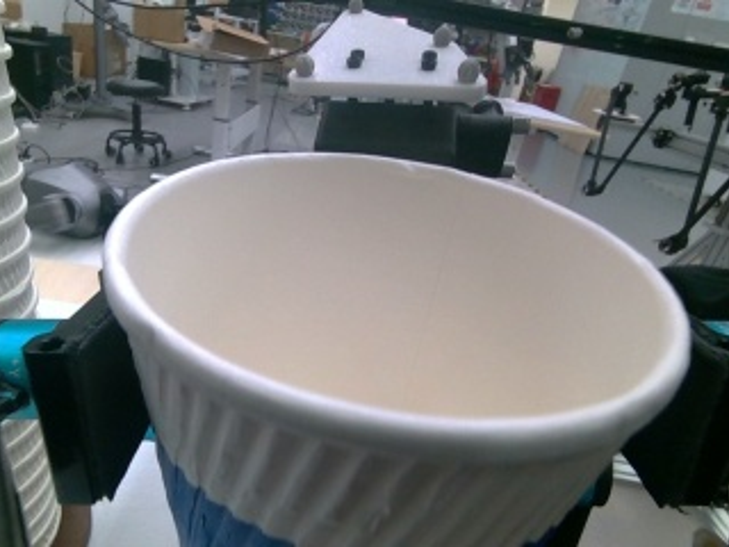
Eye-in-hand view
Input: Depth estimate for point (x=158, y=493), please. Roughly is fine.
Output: 12 inches
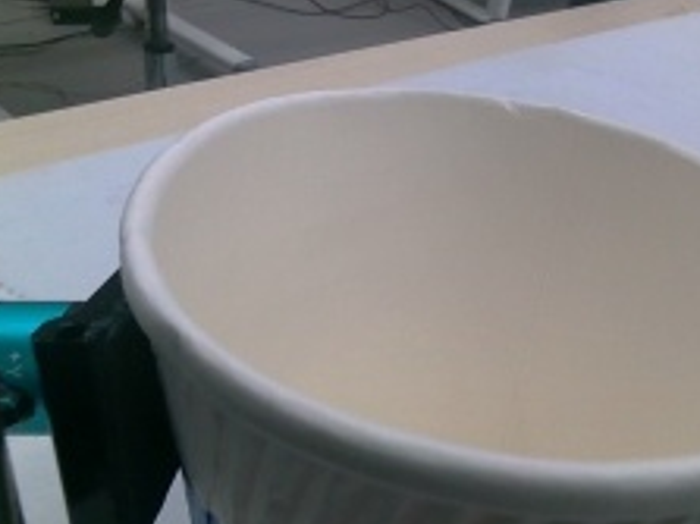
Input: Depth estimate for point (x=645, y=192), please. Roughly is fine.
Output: 3 inches
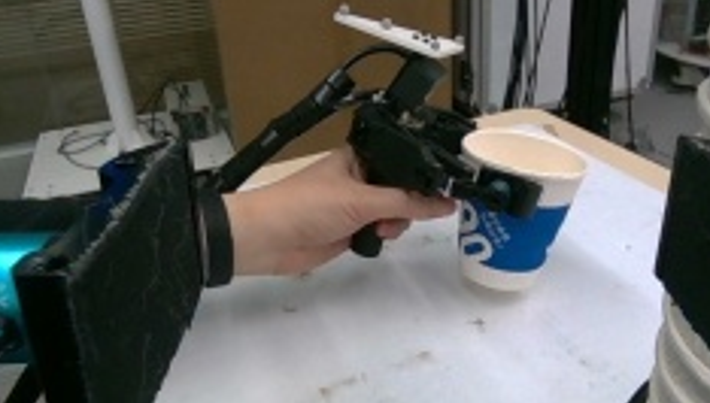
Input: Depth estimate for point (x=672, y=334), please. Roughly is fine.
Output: 6 inches
